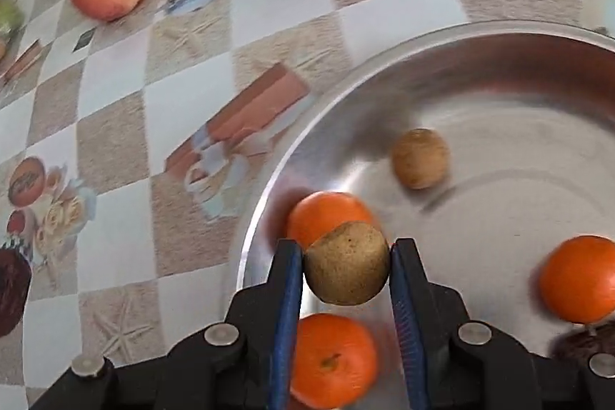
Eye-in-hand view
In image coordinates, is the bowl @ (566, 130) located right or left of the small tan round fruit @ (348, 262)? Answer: Right.
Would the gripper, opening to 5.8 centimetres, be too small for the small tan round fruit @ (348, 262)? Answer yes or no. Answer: No.
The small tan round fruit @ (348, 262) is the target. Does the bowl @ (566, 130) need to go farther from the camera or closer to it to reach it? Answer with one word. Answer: Closer.
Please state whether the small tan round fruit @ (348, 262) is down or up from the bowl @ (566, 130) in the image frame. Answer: Down.
